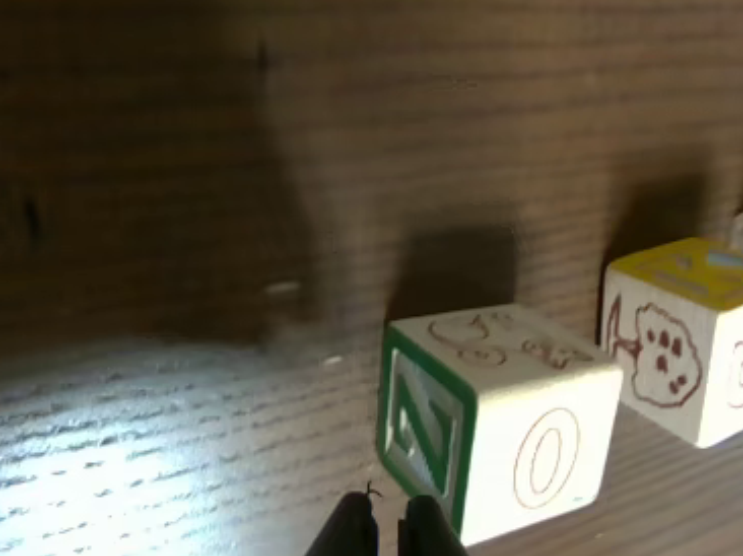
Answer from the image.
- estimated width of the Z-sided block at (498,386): 0.042 metres.
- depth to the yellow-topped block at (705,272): 0.134 metres.
